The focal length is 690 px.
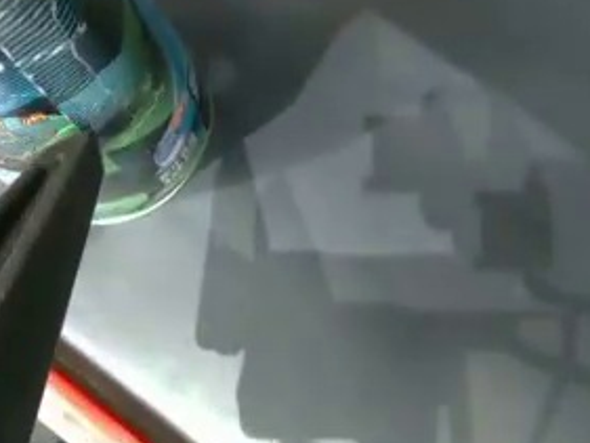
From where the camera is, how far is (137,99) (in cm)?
16.2

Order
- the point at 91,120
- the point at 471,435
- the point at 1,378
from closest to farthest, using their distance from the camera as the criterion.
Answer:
the point at 1,378
the point at 91,120
the point at 471,435

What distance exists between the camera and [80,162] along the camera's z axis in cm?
11.7

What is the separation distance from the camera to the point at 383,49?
244 mm

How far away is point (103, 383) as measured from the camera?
218 mm

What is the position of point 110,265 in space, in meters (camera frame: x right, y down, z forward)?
(-0.060, 0.014, 0.226)

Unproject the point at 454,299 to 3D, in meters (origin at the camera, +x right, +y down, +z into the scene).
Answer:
(0.052, 0.025, 0.224)

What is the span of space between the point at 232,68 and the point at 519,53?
0.105 metres

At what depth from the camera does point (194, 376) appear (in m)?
0.218

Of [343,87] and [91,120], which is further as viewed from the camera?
[343,87]

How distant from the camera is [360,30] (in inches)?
9.69

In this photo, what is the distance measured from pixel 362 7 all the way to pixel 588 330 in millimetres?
137

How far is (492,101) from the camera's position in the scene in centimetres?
24.0

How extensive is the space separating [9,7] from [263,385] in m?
0.144

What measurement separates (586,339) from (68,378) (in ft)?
0.542

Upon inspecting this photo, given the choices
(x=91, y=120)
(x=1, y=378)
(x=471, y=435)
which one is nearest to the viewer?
(x=1, y=378)

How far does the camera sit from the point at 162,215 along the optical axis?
23.0 centimetres

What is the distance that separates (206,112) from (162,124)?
0.160 feet

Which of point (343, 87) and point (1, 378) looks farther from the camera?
point (343, 87)

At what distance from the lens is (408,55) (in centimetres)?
24.4

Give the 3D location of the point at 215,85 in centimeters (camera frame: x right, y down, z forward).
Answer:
(-2.8, -4.8, 24.1)

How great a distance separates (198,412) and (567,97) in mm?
166

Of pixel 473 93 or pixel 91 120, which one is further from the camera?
pixel 473 93
